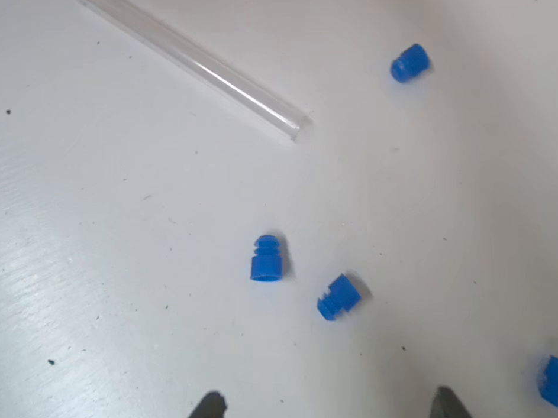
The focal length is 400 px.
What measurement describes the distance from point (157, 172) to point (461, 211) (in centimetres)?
17.8

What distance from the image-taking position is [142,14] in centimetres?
24.6

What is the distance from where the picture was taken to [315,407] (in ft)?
0.67

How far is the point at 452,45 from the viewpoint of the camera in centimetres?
25.5

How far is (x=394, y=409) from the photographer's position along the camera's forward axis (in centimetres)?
20.5

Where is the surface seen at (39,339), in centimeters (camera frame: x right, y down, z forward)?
(-11.2, 5.8, 20.5)

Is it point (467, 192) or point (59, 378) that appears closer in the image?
point (59, 378)

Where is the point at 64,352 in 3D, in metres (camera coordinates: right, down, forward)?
(-0.101, 0.063, 0.205)

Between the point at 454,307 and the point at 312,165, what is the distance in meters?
0.11

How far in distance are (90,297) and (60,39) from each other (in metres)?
0.14

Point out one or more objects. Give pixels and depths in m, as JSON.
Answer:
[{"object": "stoppers", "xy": [267, 262], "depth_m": 0.208}]

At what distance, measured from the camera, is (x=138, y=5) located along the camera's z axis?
0.25m

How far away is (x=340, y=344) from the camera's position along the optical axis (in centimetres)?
21.0

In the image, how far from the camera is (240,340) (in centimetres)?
20.8

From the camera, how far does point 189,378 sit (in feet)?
0.67

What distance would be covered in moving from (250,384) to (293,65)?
17.1 cm

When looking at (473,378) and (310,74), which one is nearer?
(473,378)
